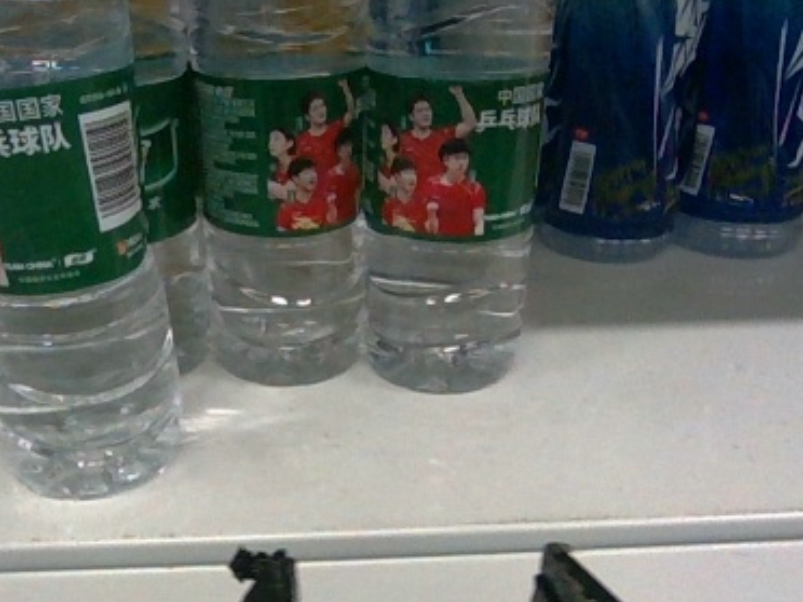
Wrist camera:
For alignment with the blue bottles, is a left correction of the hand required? No
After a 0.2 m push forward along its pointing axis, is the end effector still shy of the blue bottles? Yes
